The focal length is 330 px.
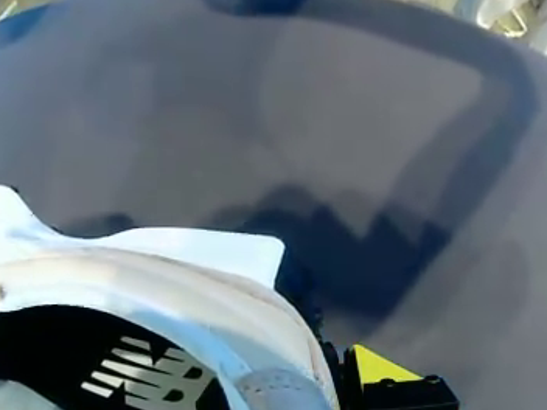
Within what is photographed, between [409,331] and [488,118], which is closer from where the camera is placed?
[409,331]

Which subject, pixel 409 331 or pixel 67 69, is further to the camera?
pixel 67 69

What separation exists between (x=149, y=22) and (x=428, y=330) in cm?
52.5

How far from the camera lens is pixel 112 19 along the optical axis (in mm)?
374

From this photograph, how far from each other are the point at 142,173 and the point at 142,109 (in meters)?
0.077

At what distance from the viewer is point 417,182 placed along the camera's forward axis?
0.351m

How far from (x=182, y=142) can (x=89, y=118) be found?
13.6 centimetres

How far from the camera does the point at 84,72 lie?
363 mm

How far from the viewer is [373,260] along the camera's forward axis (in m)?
0.339

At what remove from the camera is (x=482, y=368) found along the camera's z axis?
32.2cm

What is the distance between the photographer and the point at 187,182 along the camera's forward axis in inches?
13.64

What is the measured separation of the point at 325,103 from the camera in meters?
0.360

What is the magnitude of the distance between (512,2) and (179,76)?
976 mm

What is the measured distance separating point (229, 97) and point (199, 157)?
0.077m

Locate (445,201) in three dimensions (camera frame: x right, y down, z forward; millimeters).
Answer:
(200, -6, 348)

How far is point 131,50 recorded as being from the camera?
1.204 feet

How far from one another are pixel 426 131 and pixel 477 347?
0.282 metres

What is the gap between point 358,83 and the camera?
364mm

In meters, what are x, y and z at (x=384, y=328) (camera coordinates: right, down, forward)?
(0.120, 0.137, 0.330)

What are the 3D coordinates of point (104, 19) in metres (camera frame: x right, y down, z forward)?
(-0.254, -0.265, 0.374)
